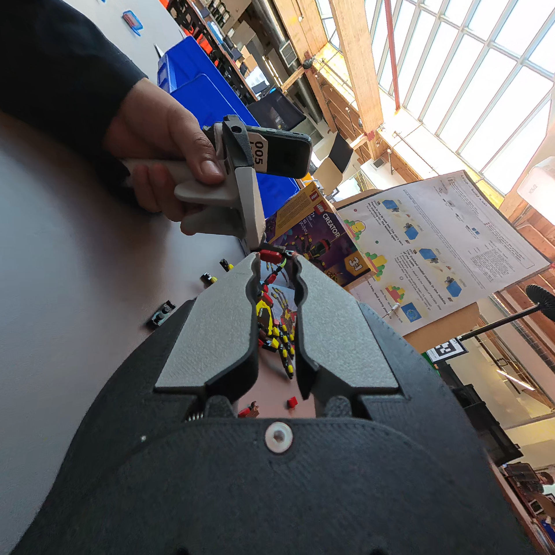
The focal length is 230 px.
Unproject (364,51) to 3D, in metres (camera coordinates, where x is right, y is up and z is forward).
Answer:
(1.872, 4.837, 4.986)

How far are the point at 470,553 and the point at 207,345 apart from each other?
69 millimetres

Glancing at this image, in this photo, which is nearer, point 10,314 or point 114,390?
point 114,390

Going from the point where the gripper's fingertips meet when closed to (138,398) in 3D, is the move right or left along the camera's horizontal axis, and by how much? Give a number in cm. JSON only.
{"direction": "left", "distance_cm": 3.6}

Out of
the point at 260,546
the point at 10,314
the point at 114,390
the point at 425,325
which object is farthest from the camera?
the point at 425,325

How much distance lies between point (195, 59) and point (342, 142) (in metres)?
2.004

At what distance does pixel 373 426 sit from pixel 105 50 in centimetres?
28.3

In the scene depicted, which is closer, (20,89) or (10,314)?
(10,314)

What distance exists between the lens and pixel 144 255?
196 millimetres

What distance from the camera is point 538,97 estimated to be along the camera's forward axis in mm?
4208

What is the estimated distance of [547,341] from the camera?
481.3cm

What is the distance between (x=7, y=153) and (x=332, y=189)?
2.294 meters

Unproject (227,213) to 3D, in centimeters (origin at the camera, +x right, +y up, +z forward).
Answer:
(-4.2, 5.5, 19.8)

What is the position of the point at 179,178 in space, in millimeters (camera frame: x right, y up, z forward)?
(-83, 84, 199)

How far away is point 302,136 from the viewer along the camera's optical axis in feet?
0.816

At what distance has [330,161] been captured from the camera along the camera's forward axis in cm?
223.0

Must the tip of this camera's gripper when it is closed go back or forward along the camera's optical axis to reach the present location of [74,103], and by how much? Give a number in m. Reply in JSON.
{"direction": "forward", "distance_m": 0.021}

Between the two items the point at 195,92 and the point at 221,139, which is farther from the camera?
the point at 195,92

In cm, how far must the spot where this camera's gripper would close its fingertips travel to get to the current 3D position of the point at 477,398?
315.9

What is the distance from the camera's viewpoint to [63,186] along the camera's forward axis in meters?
0.170

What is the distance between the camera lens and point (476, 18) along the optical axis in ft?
14.035

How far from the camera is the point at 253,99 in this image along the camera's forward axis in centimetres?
324.3

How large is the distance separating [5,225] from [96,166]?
0.103m

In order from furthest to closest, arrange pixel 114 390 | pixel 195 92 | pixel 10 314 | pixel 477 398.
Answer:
1. pixel 477 398
2. pixel 195 92
3. pixel 10 314
4. pixel 114 390

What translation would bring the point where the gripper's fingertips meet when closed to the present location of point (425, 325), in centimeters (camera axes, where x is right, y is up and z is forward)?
(26.5, -10.1, 26.3)

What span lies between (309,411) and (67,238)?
0.913 feet

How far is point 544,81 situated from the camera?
4.035 metres
